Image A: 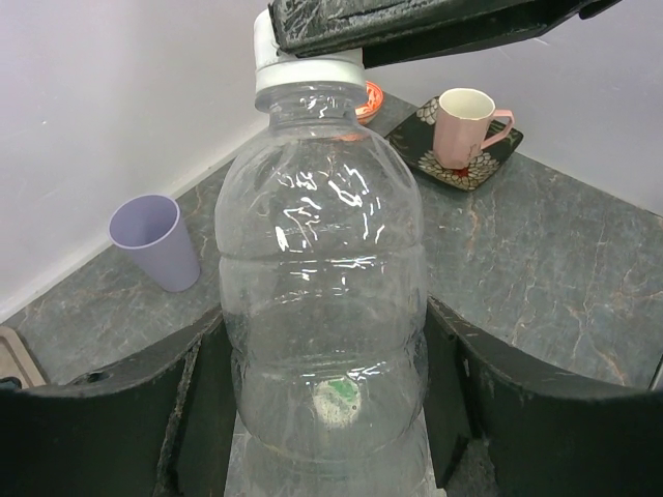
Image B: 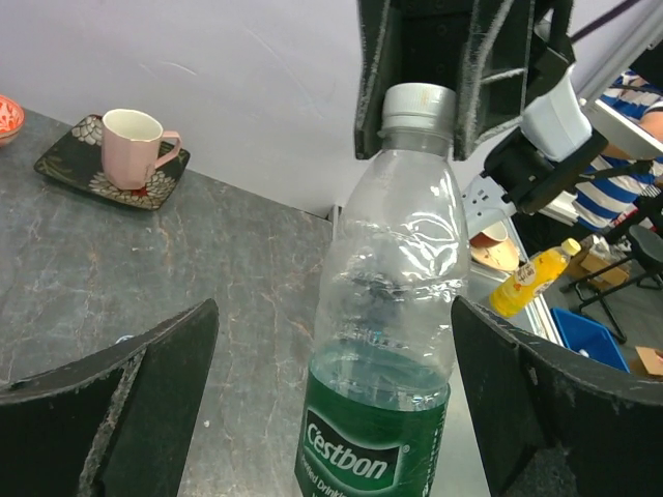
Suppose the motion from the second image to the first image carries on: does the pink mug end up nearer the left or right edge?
Right
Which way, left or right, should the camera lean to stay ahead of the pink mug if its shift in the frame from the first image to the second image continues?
Left
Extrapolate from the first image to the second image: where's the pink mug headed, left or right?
Left
